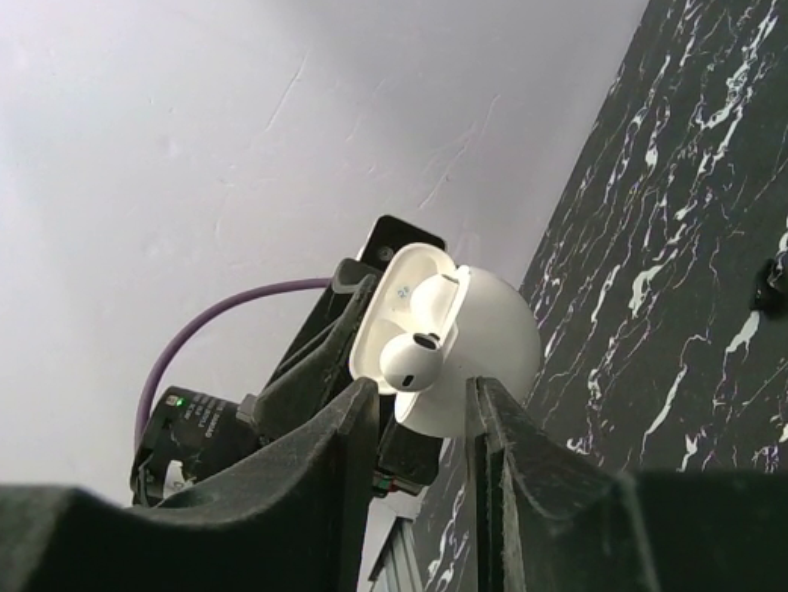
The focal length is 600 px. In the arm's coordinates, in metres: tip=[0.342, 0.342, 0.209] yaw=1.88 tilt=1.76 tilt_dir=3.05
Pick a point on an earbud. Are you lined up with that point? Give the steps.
Earbud: at (413, 356)
Spot straight below the gripper: (421, 387)
Error right in the image ≈ 0.006 m
Error up in the image ≈ 0.003 m
Image right, in the arm's axes = (cos(yaw), sin(yaw)) = (cos(1.88), sin(1.88)) = (-0.304, 0.953)
Image up, in the arm's axes = (-sin(yaw), cos(yaw)) = (-0.953, -0.304)
Move = error right × image right + error up × image up = 0.006 × (-0.304, 0.953) + 0.003 × (-0.953, -0.304) = (-0.005, 0.005) m
New position = tip + move = (0.342, 0.342) + (-0.005, 0.005) = (0.337, 0.347) m
Length of the move = √((-0.005)² + 0.005²) = 0.007 m
Lined up (within 0.02 m)? 0.007 < 0.02, so yes
